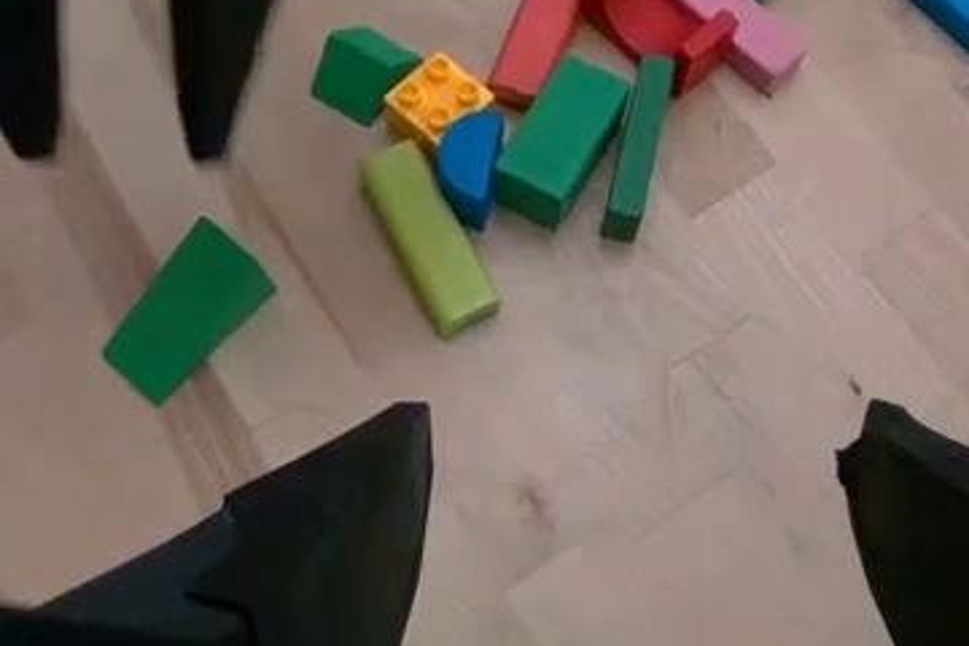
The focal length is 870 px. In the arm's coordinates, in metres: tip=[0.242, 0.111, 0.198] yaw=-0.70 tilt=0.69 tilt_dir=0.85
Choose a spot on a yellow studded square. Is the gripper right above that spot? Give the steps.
Yellow studded square: pixel (437, 92)
Where the gripper would land: (584, 533)
Offset right in the image ≈ -0.059 m
Offset up in the image ≈ 0.168 m
Image right, in the arm's axes = (cos(yaw), sin(yaw)) = (cos(-0.70), sin(-0.70)) = (0.765, -0.644)
Image up, in the arm's axes = (-sin(yaw), cos(yaw)) = (0.644, 0.765)
Move = offset right · image right + offset up · image up = -0.059 · (0.765, -0.644) + 0.168 · (0.644, 0.765) = (0.063, 0.167) m
Target = tip + move = (0.242, 0.111) + (0.063, 0.167) = (0.305, 0.278) m
Length of the move = √(0.063² + 0.167²) = 0.178 m
Lined up (within 0.02 m)? 0.178 ≥ 0.02, so no
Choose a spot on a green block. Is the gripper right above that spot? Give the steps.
Green block: pixel (211, 289)
Where the gripper would land: (584, 533)
Offset right in the image ≈ -0.137 m
Offset up in the image ≈ 0.083 m
Image right, in the arm's axes = (cos(yaw), sin(yaw)) = (cos(-0.70), sin(-0.70)) = (0.765, -0.644)
Image up, in the arm's axes = (-sin(yaw), cos(yaw)) = (0.644, 0.765)
Move = offset right · image right + offset up · image up = -0.137 · (0.765, -0.644) + 0.083 · (0.644, 0.765) = (-0.051, 0.152) m
Target = tip + move = (0.242, 0.111) + (-0.051, 0.152) = (0.191, 0.263) m
Length of the move = √((-0.051)² + 0.152²) = 0.160 m
Lined up (within 0.02 m)? 0.160 ≥ 0.02, so no
